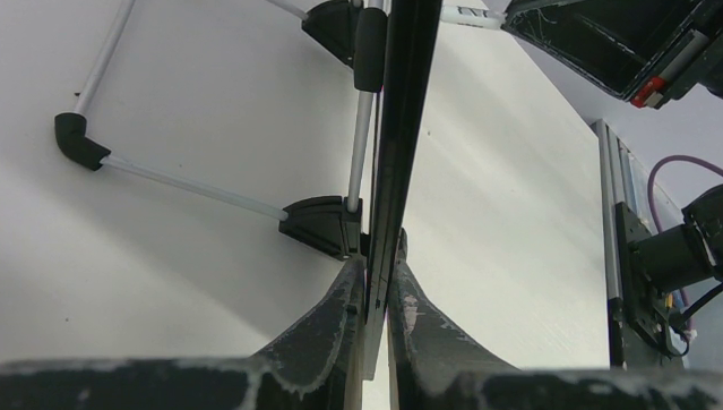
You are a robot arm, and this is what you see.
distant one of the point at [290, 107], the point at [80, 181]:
the point at [290, 107]
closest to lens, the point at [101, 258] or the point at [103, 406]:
the point at [103, 406]
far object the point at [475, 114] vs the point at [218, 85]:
the point at [475, 114]
